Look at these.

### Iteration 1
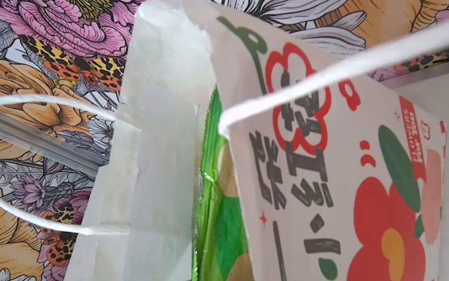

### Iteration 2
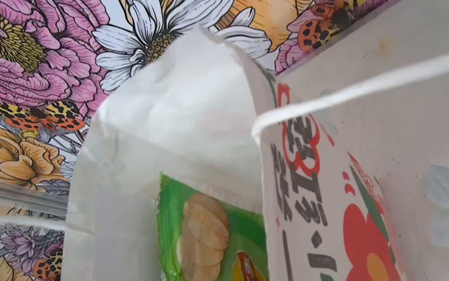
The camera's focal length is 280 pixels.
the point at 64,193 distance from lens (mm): 904
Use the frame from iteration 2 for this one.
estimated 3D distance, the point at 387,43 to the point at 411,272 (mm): 279
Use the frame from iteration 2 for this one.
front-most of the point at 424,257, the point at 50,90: point at 424,257
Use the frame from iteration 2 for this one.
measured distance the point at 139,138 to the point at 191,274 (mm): 96
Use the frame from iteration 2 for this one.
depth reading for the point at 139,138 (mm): 213
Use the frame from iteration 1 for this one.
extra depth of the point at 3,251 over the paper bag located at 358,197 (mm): 574
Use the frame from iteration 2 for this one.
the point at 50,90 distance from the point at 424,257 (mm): 625
